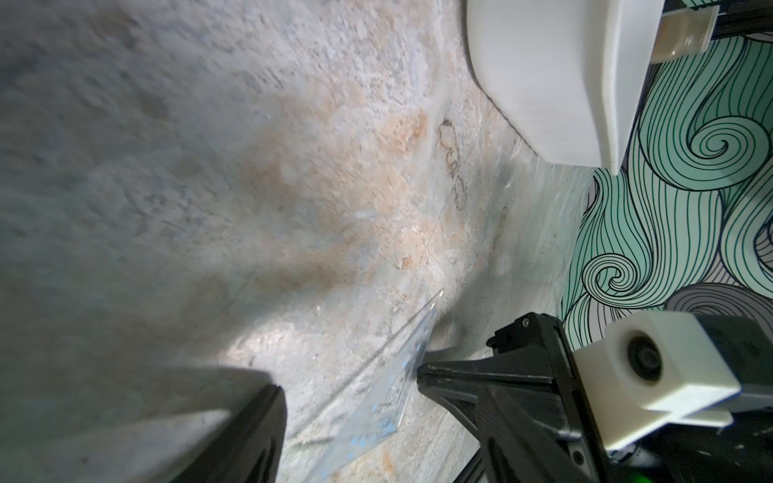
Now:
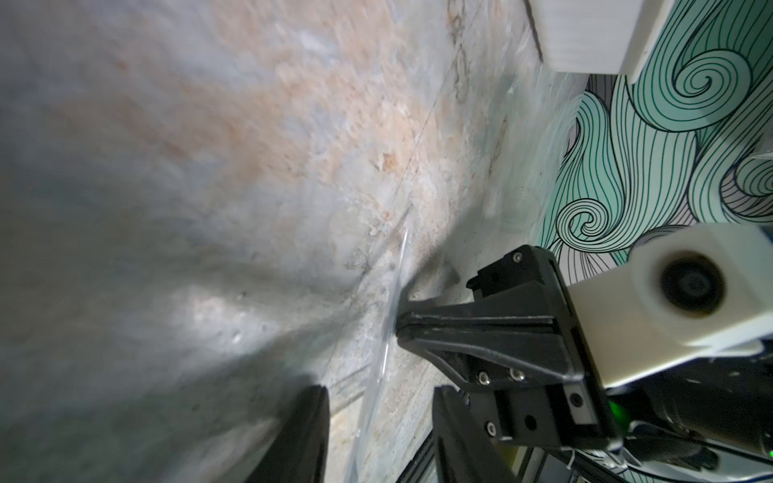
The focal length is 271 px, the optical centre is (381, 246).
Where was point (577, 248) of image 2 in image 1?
[607, 303]
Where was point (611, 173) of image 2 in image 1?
[635, 229]
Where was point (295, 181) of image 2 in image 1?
[348, 287]
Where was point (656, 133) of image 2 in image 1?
[677, 192]
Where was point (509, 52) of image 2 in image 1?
[503, 162]
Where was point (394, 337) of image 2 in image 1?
[414, 385]
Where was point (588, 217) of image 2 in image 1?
[616, 272]
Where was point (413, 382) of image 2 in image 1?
[430, 431]
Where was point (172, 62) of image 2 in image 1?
[300, 247]
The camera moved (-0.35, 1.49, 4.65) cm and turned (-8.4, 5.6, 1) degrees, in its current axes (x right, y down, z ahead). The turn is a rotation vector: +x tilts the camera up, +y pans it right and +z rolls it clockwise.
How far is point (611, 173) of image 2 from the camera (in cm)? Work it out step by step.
Same point in image 1: (635, 229)
Lens distortion: small
Without the rotation = (635, 229) rotated by (8.4, -5.6, -1) degrees = (593, 187)
Parallax in x = 593 - 611 = -18 px
Pixels from centre = 593 - 381 = 212 px
Depth = (focal length × move right - pixels from centre × move ahead) / parallax = (271 × (-0.35) - 212 × 4.65) / (-18) = (-94.85 - 985.8) / (-18) = -1080.65 / (-18) = 60.0 cm
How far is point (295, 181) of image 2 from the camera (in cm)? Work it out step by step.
Same point in image 1: (348, 287)
Lens distortion: small
Without the rotation = (348, 287) rotated by (8.4, -5.6, -1) degrees = (322, 248)
Parallax in y = 248 - 181 = 67 px
Pixels from centre = 248 - 246 = 2 px
Depth = (focal length × move down - pixels from centre × move ahead) / parallax = (271 × 1.49 - 2 × 4.65) / 67 = (403.79 - 9.3) / 67 = 394.49 / 67 = 5.9 cm
